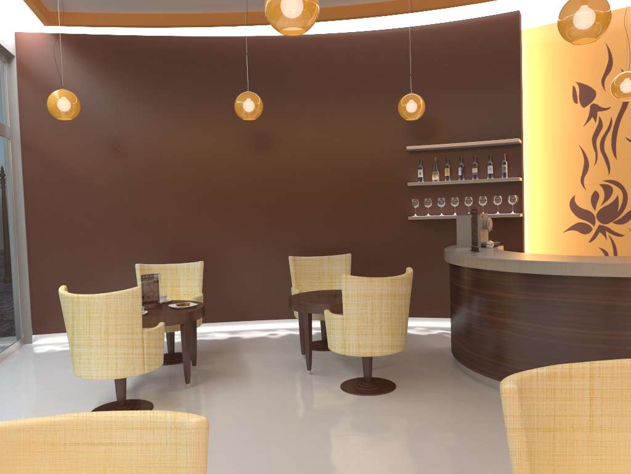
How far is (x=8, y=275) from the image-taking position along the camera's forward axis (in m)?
6.29

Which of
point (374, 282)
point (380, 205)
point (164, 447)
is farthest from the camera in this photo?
point (380, 205)

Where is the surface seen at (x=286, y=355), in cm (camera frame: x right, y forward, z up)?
(-31, 583, -126)

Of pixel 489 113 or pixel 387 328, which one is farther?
pixel 489 113

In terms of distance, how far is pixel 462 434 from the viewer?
12.0 ft

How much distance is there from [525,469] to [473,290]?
3252 millimetres

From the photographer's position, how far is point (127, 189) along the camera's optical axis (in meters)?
6.94

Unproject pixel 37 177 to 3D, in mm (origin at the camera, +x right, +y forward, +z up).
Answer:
(-3424, 6725, 732)

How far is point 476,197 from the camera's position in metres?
6.76

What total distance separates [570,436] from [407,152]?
5481 mm

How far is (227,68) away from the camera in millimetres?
7047

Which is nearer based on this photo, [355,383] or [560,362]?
[560,362]

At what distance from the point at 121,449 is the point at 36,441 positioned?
224 mm

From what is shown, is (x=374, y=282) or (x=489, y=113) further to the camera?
(x=489, y=113)

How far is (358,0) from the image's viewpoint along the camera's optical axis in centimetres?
651

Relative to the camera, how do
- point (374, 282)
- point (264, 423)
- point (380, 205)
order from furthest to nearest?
point (380, 205) > point (374, 282) > point (264, 423)

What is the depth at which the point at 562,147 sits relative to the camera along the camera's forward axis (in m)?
6.97

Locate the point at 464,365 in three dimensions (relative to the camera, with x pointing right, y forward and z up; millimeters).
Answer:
(1340, 4921, -1157)

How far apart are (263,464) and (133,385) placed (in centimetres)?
211

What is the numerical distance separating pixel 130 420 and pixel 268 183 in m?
5.78

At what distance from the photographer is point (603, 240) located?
22.1ft

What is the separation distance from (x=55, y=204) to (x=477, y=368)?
529 centimetres

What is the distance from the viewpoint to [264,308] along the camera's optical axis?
23.7ft
